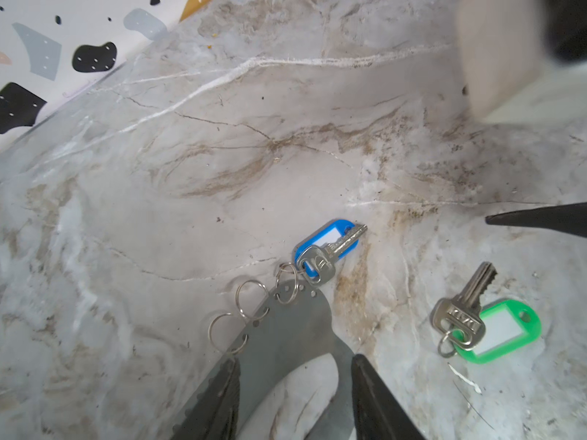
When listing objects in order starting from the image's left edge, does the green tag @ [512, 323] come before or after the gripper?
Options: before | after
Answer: after
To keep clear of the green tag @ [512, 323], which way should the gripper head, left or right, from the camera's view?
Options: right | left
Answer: left
